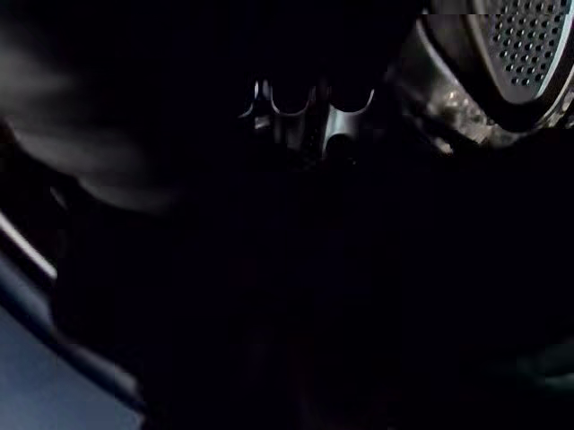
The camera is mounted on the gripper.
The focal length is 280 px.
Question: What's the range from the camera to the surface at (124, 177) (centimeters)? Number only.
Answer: 7.6

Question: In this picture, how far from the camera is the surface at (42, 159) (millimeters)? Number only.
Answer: 72

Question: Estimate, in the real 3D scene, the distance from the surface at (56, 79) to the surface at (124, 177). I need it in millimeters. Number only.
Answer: 25

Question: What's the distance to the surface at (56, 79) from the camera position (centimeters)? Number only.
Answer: 6.0

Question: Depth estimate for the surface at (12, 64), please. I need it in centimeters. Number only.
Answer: 6.7

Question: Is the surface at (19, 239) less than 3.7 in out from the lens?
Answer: No

